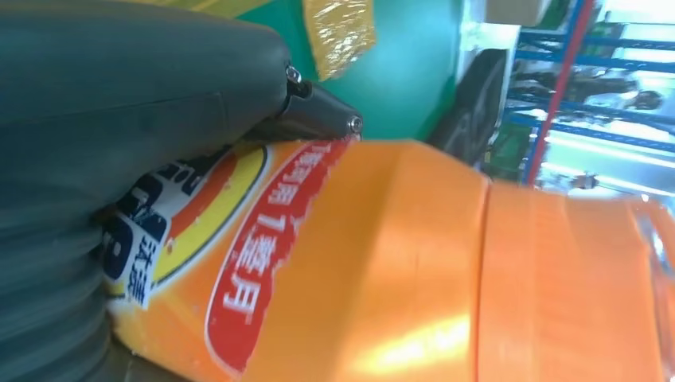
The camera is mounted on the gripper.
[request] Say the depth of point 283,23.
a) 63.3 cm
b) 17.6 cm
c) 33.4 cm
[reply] c
